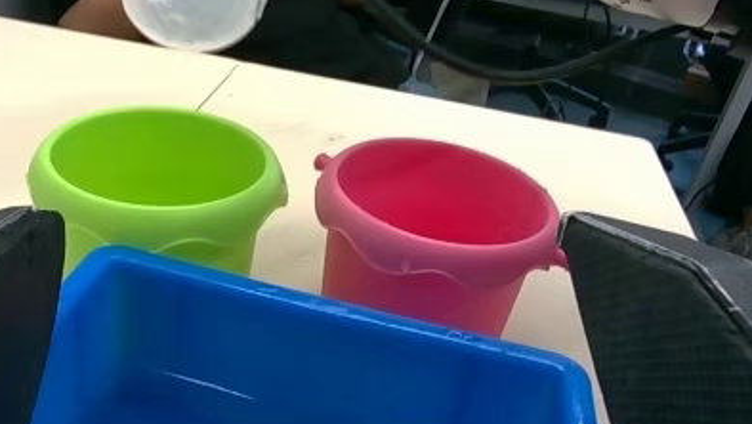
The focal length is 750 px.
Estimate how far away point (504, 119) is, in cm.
70.0
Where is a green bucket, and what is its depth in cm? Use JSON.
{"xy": [203, 163], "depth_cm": 40.1}
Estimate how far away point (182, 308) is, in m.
0.30
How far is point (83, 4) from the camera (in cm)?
91.8
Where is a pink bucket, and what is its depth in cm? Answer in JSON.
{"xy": [415, 245], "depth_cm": 31.6}
